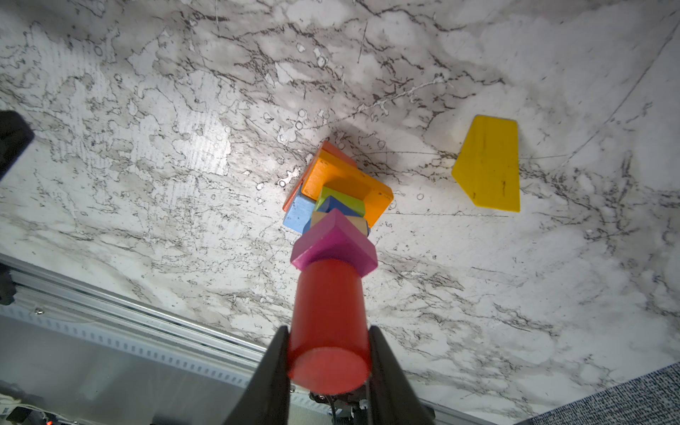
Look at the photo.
Suppose you tipped the photo onto its side so its top edge faced right. Which of the orange brick near (331, 173) or the red cylinder near (329, 351) would sit nearer the left edge?
Answer:
the red cylinder
If the orange brick near (331, 173) is ranked as less distant from the camera than the magenta block near (334, 239), is that ranking correct or wrong?
Answer:
wrong
